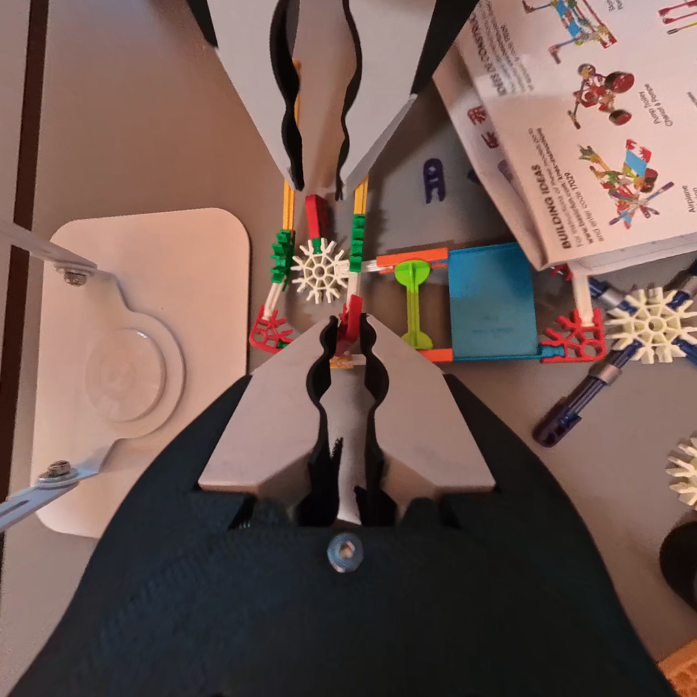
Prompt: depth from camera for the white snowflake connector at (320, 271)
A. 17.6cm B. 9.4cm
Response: A. 17.6cm

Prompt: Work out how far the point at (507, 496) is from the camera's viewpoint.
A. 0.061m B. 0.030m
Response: A. 0.061m

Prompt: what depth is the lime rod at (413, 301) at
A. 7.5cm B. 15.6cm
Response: B. 15.6cm

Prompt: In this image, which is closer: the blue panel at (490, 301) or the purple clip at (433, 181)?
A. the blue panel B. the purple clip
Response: A. the blue panel

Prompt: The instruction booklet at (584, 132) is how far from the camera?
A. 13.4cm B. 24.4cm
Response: A. 13.4cm

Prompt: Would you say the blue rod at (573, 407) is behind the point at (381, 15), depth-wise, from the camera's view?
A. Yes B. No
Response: A. Yes

